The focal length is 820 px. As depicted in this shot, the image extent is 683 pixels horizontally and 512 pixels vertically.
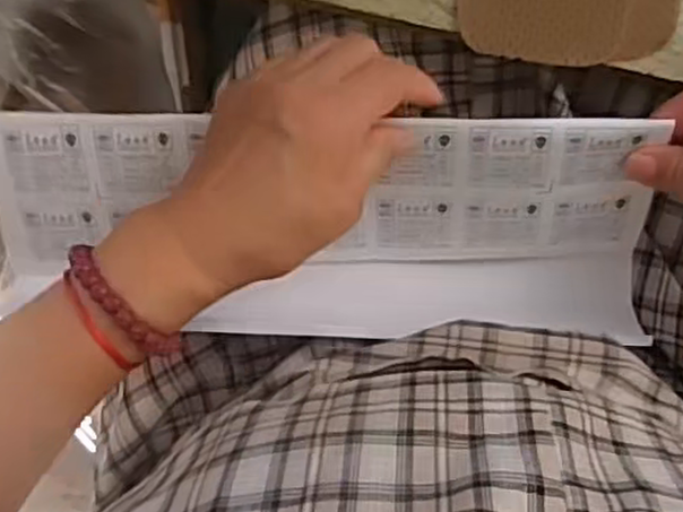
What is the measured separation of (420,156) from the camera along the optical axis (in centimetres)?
39.6

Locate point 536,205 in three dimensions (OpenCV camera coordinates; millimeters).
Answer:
(99, -25, 412)

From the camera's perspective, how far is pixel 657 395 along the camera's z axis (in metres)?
0.375

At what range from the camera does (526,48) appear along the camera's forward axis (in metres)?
0.417

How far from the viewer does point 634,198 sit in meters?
0.410

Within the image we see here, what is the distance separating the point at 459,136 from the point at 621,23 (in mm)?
105

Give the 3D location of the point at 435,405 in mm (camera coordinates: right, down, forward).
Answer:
(33, 52, 279)

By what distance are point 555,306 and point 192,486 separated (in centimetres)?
25.2

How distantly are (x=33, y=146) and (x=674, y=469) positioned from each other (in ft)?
1.065

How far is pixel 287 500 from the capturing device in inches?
9.51

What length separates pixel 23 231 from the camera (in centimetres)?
43.5

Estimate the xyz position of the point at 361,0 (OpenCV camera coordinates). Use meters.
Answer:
(0.011, -0.126, 0.420)

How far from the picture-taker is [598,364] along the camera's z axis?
0.376 m

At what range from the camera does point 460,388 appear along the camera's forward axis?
0.287 metres

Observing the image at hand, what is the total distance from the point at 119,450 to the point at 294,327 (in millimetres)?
114

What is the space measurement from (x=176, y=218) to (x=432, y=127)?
127mm

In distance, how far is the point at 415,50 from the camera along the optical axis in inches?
17.60
